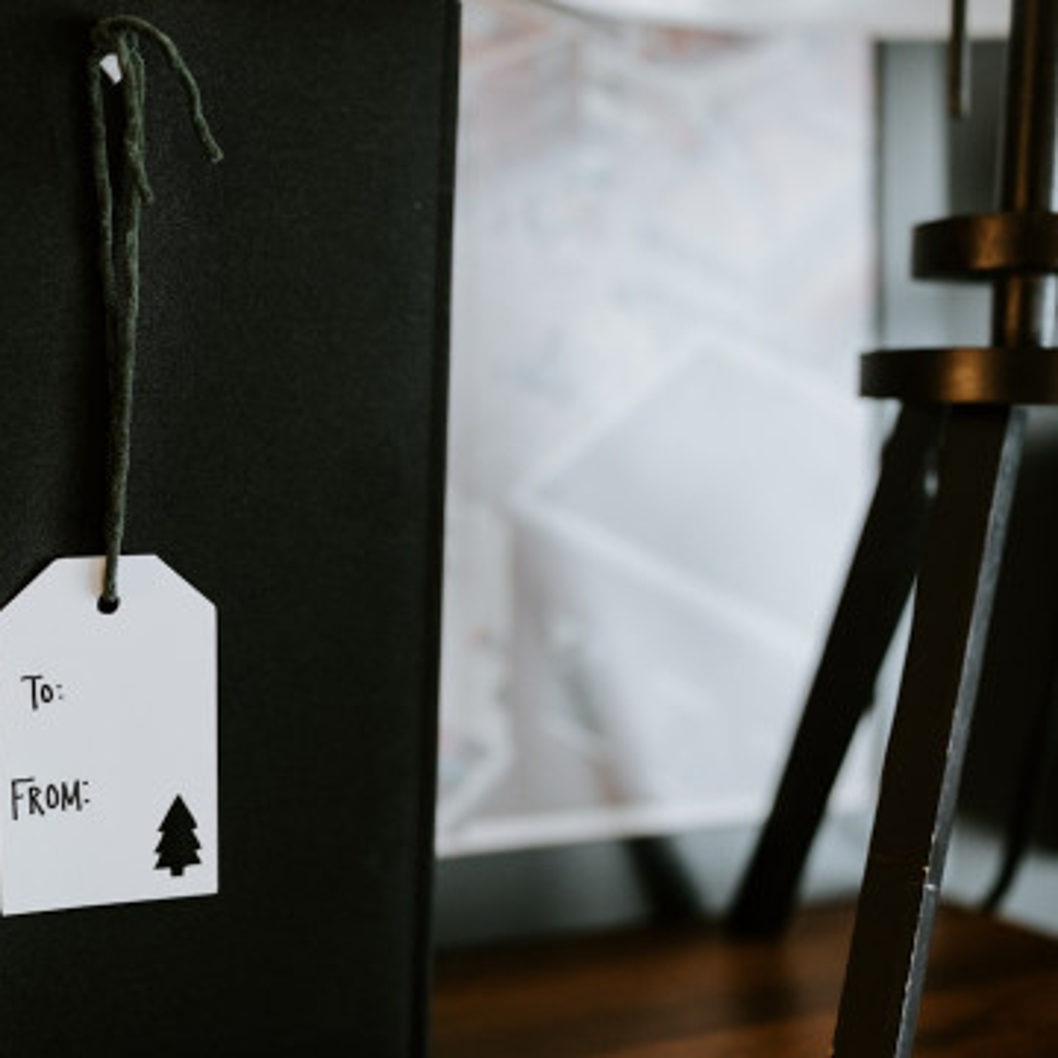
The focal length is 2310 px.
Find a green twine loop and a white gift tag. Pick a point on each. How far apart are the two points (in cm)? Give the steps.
Green twine loop: pixel (124, 245), depth ≈ 48.9 cm
White gift tag: pixel (107, 739), depth ≈ 49.8 cm
Difference across the image ≈ 10.5 cm
Depth difference = 49.8 - 48.9 = 0.9 cm
Total distance = √(difference across the image² + depth difference²) = √(10.5² + 0.9²) = 10.5 cm
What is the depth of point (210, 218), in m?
0.502
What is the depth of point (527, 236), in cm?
66.4
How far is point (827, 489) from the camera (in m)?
0.713
